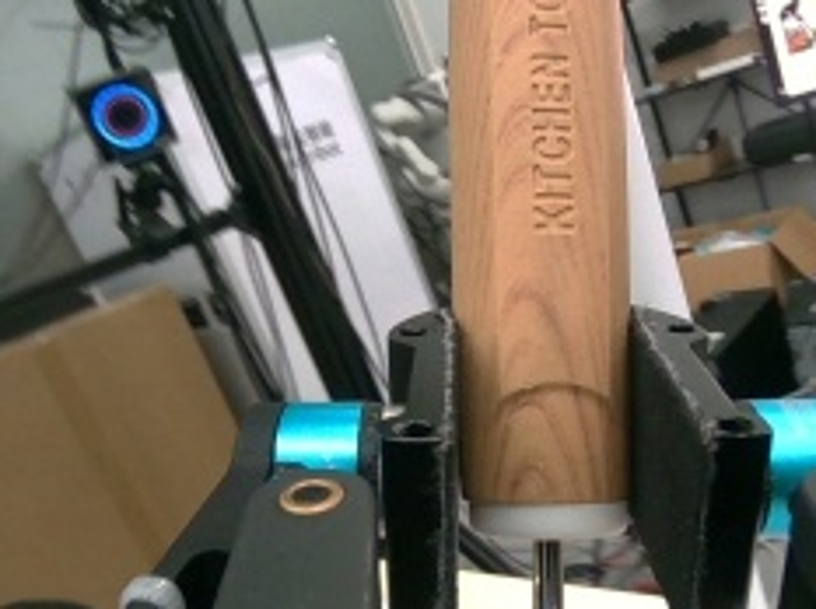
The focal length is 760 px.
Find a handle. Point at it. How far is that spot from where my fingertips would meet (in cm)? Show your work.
Where the fingertips would meet: at (521, 389), depth ~ 11.2 cm
Handle: at (537, 33), depth ~ 10.0 cm
Forward = object depth - fingertip depth = 10.0 - 11.2 = -1.2 cm
Right of the fingertips ~ 0.1 cm
Down from the fingertips ~ -4.8 cm
Straight-line distance = sqrt(forward**2 + right**2 + down**2) = sqrt((-1.2)**2 + 0.1**2 + (-4.8)**2) = 4.9 cm
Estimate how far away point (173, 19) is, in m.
1.264
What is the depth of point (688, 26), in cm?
289.9
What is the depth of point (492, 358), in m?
0.097
